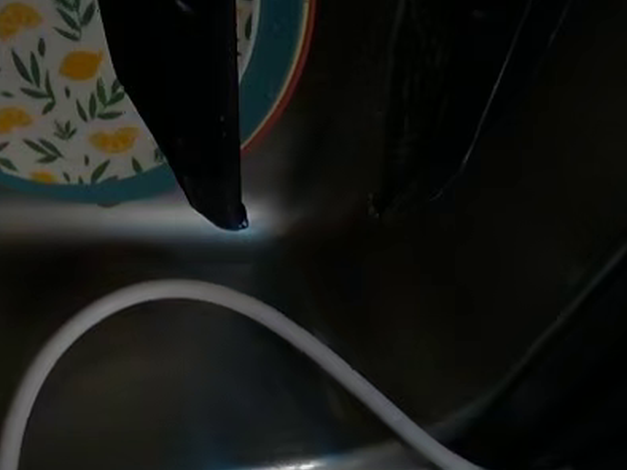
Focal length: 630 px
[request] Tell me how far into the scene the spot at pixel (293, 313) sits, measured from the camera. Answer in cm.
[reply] 39.7 cm.
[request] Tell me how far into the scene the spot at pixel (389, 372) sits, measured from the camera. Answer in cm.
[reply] 36.6 cm.
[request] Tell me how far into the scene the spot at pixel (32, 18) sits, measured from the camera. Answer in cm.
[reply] 29.1 cm.
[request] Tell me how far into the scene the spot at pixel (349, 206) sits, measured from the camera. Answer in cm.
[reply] 43.7 cm.
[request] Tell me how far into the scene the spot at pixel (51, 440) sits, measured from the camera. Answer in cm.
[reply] 31.7 cm.
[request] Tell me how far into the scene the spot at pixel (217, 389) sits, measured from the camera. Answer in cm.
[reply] 36.6 cm.
